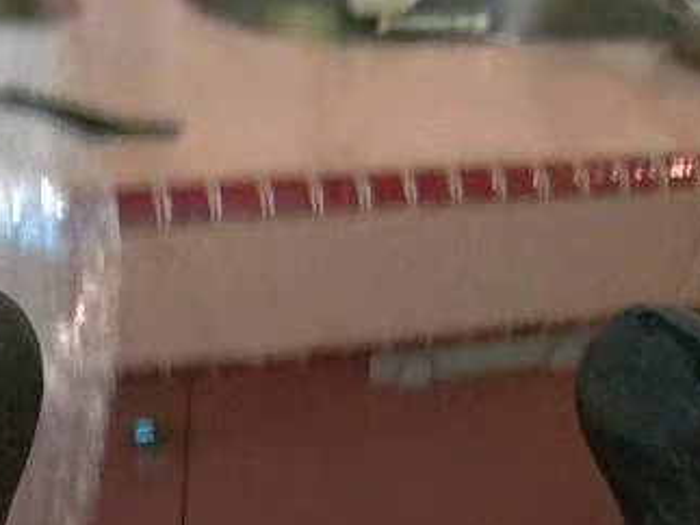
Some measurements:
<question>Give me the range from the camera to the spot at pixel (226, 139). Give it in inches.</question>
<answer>14.2 inches</answer>
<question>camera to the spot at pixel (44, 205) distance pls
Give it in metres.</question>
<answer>0.283 metres</answer>
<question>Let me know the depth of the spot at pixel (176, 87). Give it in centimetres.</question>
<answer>40.4 centimetres</answer>
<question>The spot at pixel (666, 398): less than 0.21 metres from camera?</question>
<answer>yep</answer>
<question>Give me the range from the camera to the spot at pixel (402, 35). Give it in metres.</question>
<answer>0.833 metres</answer>
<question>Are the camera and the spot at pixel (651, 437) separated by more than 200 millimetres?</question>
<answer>nope</answer>
